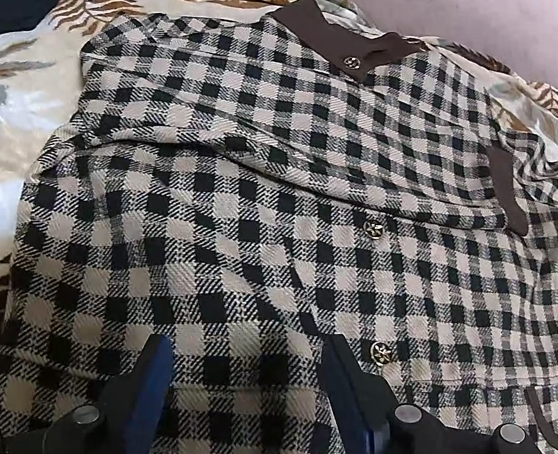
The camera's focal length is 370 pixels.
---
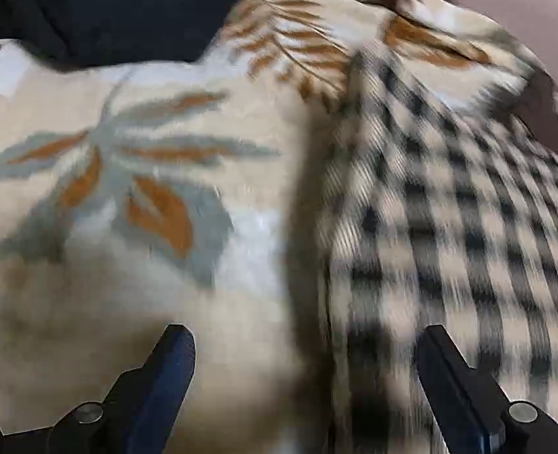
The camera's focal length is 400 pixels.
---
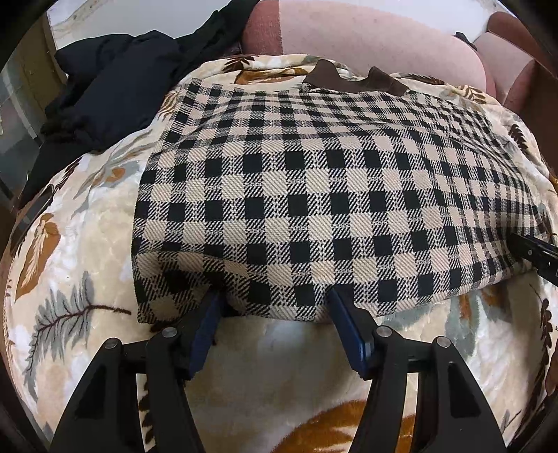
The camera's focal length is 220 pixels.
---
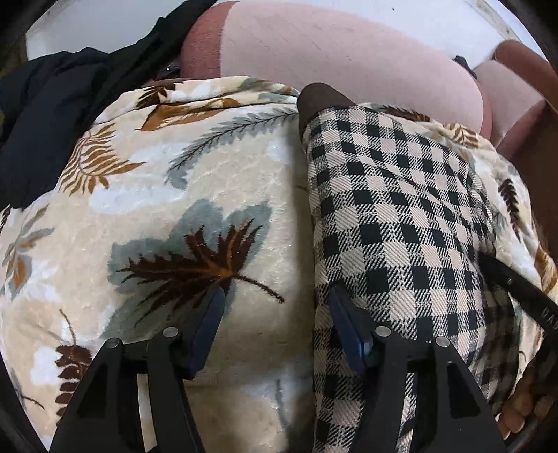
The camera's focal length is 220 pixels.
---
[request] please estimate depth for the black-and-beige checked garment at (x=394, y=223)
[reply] 114 mm
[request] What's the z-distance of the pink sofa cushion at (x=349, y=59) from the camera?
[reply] 278 mm
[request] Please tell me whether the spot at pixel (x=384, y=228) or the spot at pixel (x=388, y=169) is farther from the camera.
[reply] The spot at pixel (x=388, y=169)
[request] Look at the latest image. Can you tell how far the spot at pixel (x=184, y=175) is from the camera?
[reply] 205 mm
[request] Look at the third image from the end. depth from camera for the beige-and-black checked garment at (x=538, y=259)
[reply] 172 mm
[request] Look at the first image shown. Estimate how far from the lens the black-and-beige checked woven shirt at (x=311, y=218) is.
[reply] 226 mm
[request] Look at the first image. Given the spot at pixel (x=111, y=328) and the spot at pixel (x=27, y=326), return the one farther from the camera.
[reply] The spot at pixel (x=111, y=328)
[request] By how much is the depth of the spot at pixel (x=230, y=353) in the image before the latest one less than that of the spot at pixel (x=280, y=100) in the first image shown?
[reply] 164 mm
